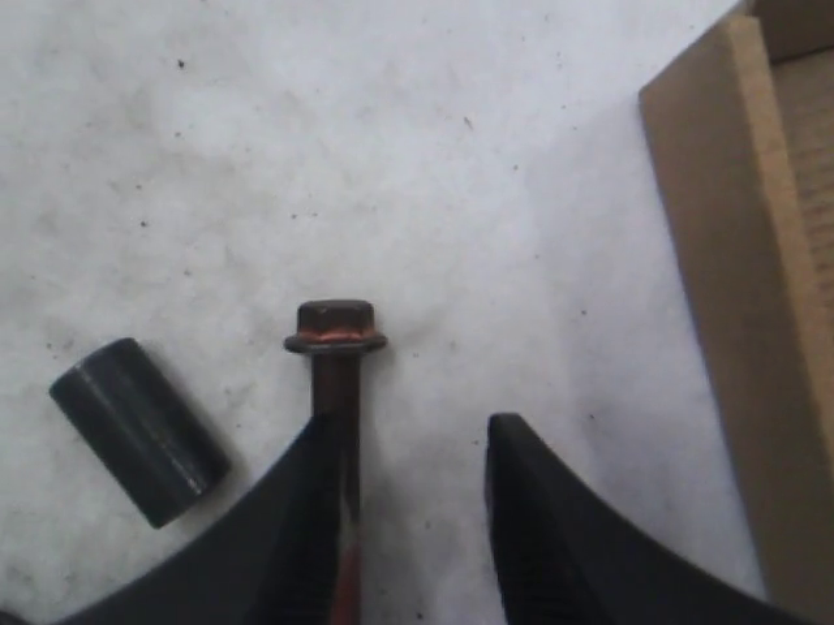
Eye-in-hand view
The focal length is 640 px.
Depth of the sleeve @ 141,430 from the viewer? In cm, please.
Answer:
12cm
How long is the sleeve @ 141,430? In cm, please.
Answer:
3cm
